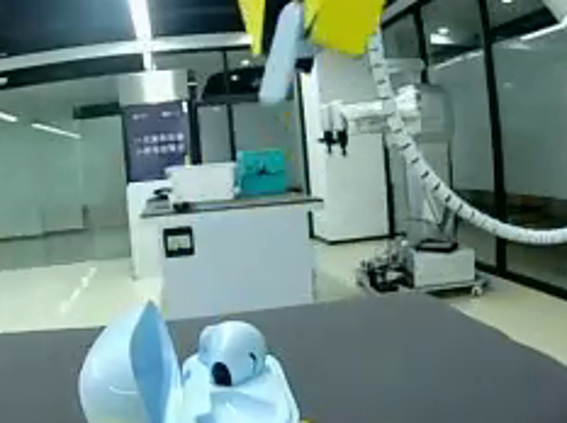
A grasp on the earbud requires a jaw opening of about 0.015 m.
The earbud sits 0.112 m from the camera.
